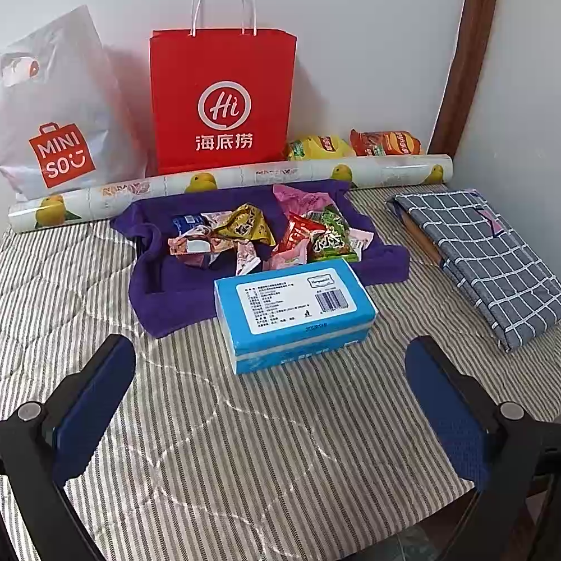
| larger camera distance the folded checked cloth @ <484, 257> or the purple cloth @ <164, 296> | the folded checked cloth |
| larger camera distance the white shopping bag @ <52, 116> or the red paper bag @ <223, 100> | the red paper bag |
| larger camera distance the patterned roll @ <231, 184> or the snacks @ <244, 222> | the patterned roll |
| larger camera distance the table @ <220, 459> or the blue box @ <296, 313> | the blue box |
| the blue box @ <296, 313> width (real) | 9.9 cm |
